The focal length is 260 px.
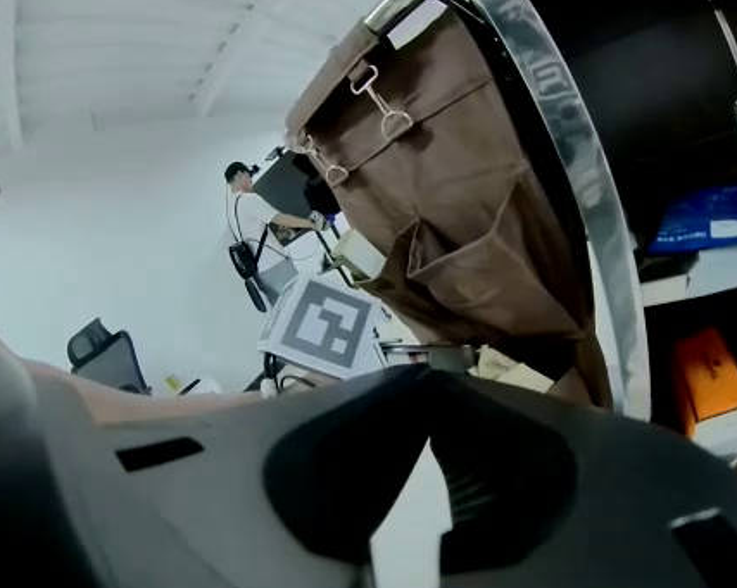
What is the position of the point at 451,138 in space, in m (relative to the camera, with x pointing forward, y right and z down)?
(0.171, 0.061, -0.120)

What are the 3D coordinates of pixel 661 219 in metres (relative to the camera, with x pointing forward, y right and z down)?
(0.140, 0.269, -0.055)

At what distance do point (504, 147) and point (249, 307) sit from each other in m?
2.705

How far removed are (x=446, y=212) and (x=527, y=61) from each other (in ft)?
0.473

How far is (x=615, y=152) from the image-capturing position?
0.292 m

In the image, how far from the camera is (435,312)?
0.266 m

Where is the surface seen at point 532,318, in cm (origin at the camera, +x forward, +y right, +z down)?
(20.0, 14.0, 2.6)

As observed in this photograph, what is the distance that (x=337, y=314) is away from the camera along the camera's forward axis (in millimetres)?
197

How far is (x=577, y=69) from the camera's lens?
0.249 metres

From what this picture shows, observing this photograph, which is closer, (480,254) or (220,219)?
(480,254)

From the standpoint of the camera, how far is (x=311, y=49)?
7.147 ft

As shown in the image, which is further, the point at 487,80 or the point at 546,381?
the point at 546,381

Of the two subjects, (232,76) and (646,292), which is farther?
(232,76)

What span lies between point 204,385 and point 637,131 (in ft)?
7.563

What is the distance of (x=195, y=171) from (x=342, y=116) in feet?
9.581

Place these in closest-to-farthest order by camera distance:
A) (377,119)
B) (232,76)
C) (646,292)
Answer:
1. (646,292)
2. (377,119)
3. (232,76)

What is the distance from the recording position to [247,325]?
2501 mm

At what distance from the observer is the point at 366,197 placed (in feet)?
0.880

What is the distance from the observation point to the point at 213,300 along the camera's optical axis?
2316mm

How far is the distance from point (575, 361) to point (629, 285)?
14.0 cm

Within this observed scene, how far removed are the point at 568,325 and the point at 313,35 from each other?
10.893 ft

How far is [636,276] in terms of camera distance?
11.2 cm

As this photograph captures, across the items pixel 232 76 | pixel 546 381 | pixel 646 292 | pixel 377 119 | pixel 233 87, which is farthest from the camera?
pixel 233 87
